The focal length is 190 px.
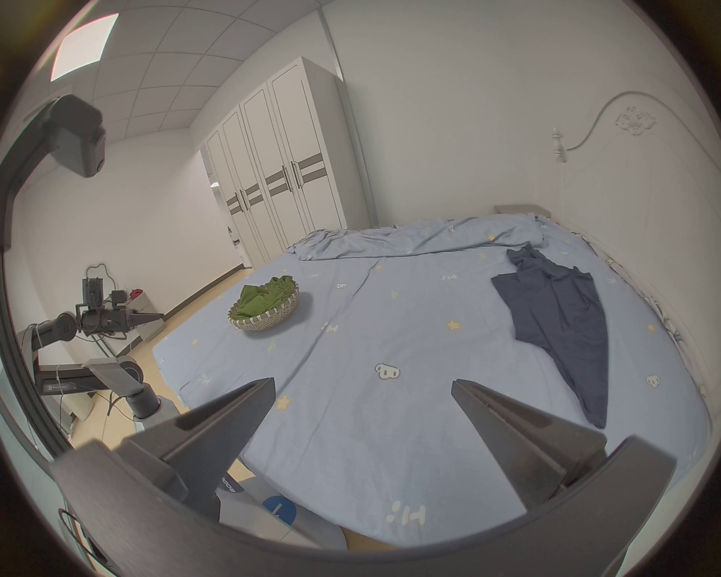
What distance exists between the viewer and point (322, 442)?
271 mm

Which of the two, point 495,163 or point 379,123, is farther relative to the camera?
point 379,123

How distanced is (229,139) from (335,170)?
131.2 cm

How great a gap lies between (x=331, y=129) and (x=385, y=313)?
5.144 ft

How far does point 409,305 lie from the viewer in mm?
551

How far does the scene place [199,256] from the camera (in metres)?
3.023

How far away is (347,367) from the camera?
41.1 cm

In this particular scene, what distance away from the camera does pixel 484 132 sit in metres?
1.122

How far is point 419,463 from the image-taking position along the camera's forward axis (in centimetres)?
21.3

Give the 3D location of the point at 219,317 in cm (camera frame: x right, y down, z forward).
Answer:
(-64.3, 13.4, 77.2)

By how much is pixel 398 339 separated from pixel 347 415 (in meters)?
0.208

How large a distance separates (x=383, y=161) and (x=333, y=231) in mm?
839

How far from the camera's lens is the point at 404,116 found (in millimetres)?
1303

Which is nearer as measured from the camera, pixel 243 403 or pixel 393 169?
pixel 243 403

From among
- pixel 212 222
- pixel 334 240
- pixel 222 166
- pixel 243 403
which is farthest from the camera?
pixel 212 222

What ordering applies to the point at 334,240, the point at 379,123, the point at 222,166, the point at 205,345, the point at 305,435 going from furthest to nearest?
the point at 222,166 → the point at 379,123 → the point at 334,240 → the point at 205,345 → the point at 305,435

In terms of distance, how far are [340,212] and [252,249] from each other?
139.3cm

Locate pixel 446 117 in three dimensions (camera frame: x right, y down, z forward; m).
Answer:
(0.707, -1.393, 1.176)

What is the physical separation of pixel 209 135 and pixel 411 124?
7.288 feet

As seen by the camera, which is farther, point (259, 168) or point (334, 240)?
point (259, 168)

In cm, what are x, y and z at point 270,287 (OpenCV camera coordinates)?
(-35.7, -0.2, 73.5)

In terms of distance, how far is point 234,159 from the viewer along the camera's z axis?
157.9cm

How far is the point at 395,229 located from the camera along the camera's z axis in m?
1.152
